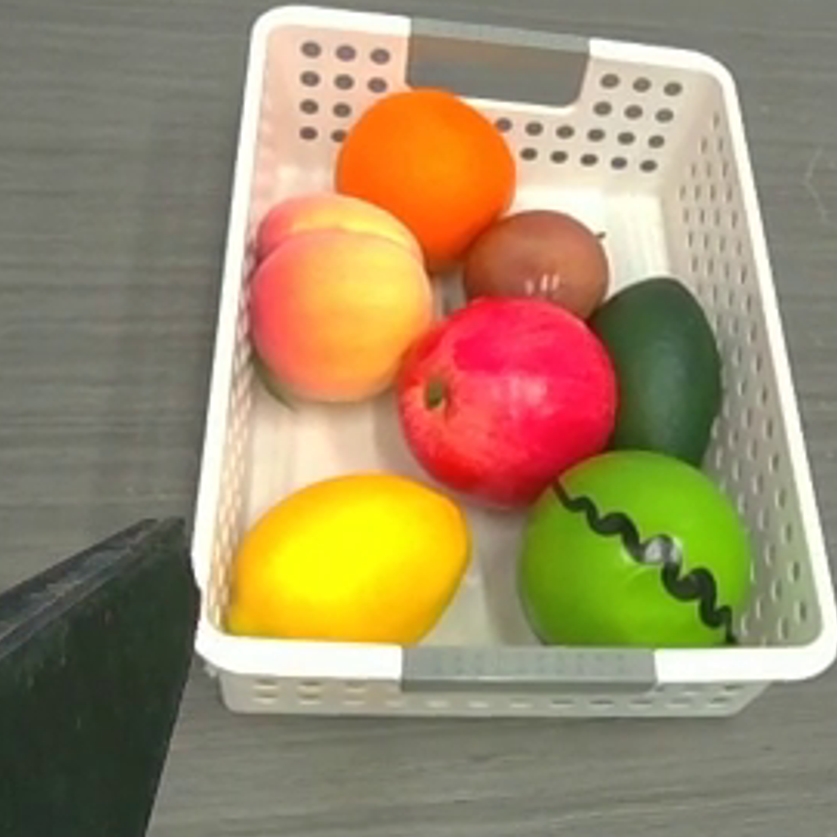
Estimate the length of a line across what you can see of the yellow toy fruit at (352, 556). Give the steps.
Actual span ≈ 7.6 cm
Edges: (239, 552), (467, 562)
Apparent span = √((467 - 239)² + (562 - 552)²) = 228 px
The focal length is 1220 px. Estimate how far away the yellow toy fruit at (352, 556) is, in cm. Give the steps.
Distance = focal length × actual span / apparent span = 1220 × 7.6 / 228 = 40.7 cm
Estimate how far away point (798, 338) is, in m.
0.57
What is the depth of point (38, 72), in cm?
57.2
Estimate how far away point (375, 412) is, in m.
0.49
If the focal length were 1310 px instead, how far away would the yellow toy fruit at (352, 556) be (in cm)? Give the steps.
Distance = focal length × actual span / apparent span = 1310 × 7.6 / 228 = 43.7 cm
